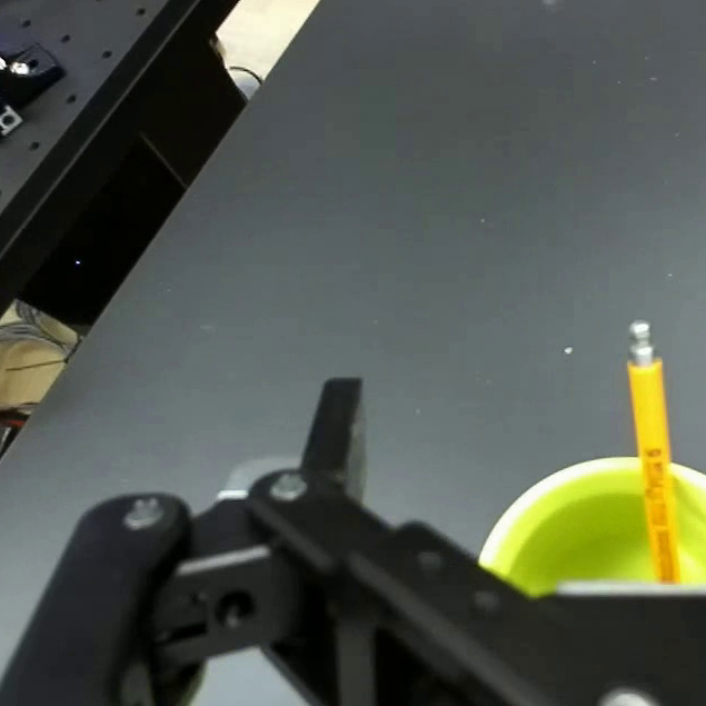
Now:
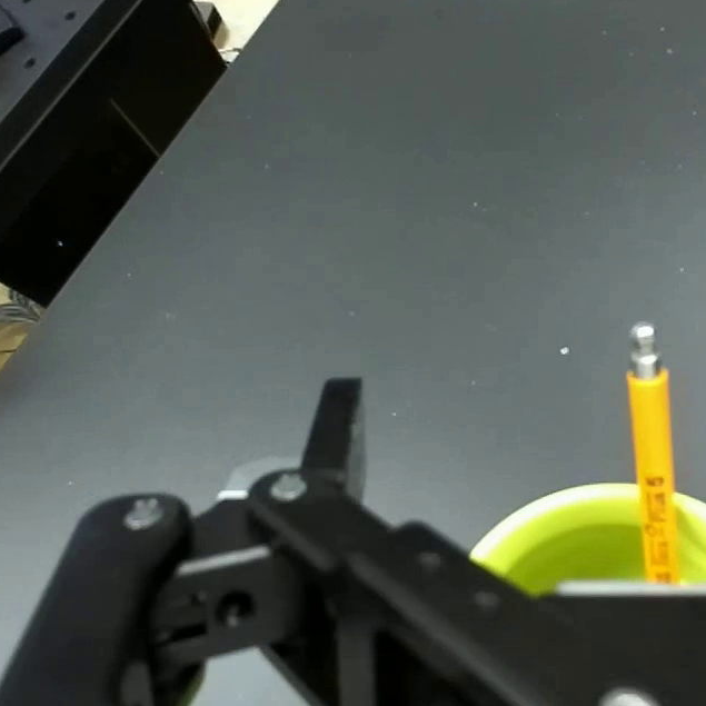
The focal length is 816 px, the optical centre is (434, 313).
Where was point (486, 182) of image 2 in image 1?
[492, 200]
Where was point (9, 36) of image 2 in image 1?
[52, 74]
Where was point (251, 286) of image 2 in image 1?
[282, 299]
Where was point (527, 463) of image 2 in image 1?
[537, 451]
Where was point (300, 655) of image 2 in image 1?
on the gripper
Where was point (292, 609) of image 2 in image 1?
on the gripper
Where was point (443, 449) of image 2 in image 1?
[461, 441]
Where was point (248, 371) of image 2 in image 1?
[282, 376]
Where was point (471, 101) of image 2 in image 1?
[477, 126]
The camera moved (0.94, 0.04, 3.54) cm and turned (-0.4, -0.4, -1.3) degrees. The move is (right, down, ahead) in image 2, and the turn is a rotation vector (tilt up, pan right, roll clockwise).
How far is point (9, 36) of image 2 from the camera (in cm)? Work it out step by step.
In image 1: (52, 74)
Lens distortion: small
Corrected for the turn = (52, 74) rotated by (0.4, 0.4, 1.3) degrees = (64, 60)
Shift in x = 64 − 9 = 55 px
Pixels from centre = 64 − 434 = -370 px
Depth = (focal length × move right − pixels from centre × move ahead) / shift = (816 × 0.94 − (-370) × 3.54) / 55 = (767.04 − (-1309.8)) / 55 = 2076.84 / 55 = 37.8 cm
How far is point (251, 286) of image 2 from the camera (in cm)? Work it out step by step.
In image 1: (282, 299)
Lens distortion: small
Corrected for the turn = (282, 299) rotated by (0.4, 0.4, 1.3) degrees = (288, 290)
Shift in x = 288 − 251 = 37 px
Pixels from centre = 288 − 434 = -146 px
Depth = (focal length × move right − pixels from centre × move ahead) / shift = (816 × 0.94 − (-146) × 3.54) / 37 = (767.04 − (-516.84)) / 37 = 1283.88 / 37 = 34.7 cm
